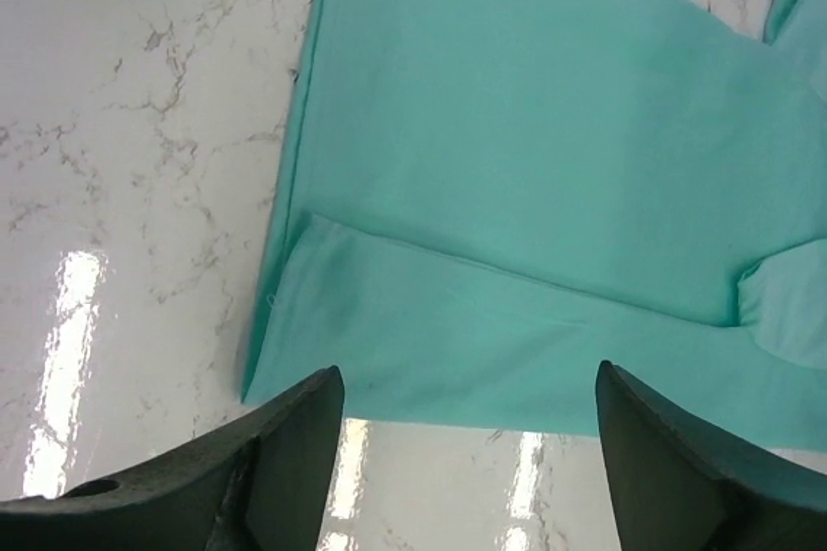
Prompt: Quick sanity check: is the marble closer than 0.2 metres to the end effector tips?
Response: no

